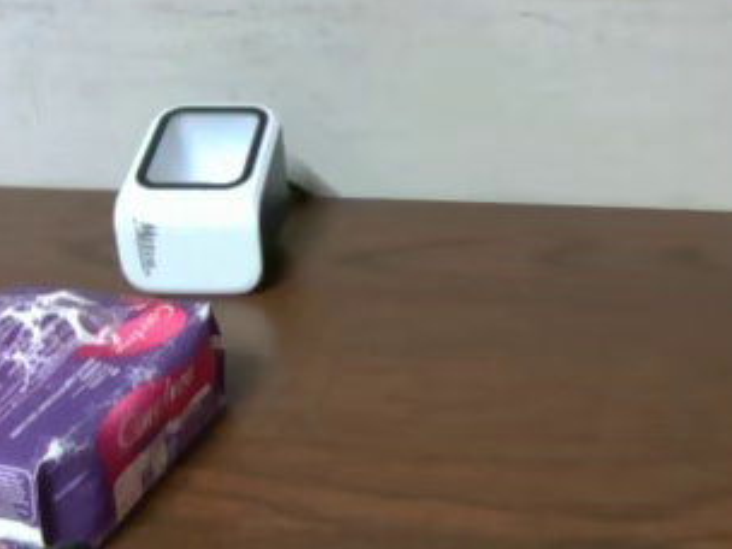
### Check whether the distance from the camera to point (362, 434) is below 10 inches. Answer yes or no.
no

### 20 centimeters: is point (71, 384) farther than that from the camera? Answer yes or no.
yes

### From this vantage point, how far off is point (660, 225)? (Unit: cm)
Its depth is about 55.5 centimeters.

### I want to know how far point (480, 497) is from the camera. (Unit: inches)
The depth is 13.0 inches.

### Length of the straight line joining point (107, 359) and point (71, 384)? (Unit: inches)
Around 0.7 inches.

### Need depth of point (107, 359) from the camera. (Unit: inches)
Looks like 13.5 inches.

